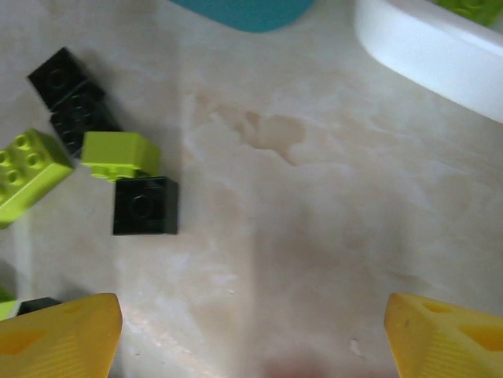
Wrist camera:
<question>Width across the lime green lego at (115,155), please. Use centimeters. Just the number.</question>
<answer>2.5</answer>
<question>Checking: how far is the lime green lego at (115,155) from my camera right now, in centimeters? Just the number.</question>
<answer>16.8</answer>
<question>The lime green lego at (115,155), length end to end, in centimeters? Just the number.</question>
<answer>4.3</answer>
